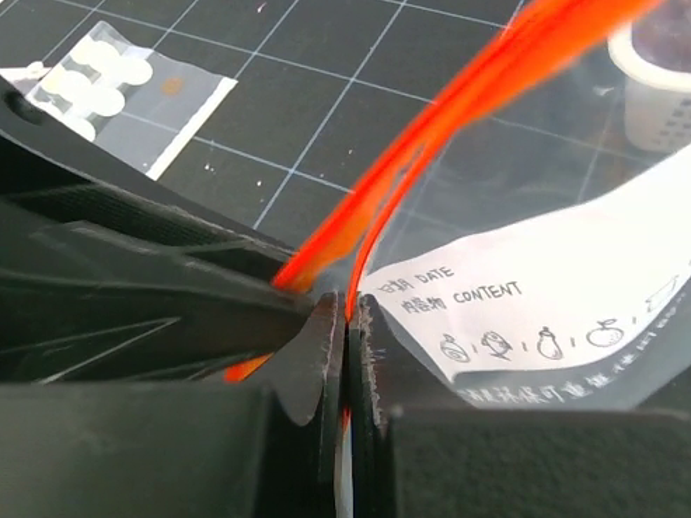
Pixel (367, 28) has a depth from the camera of 20.0 in.
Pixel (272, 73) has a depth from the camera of 19.5 in.
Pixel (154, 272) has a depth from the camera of 4.4 in.
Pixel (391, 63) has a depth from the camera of 18.9 in.
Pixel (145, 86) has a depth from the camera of 19.9 in.
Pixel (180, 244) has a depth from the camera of 5.0 in.
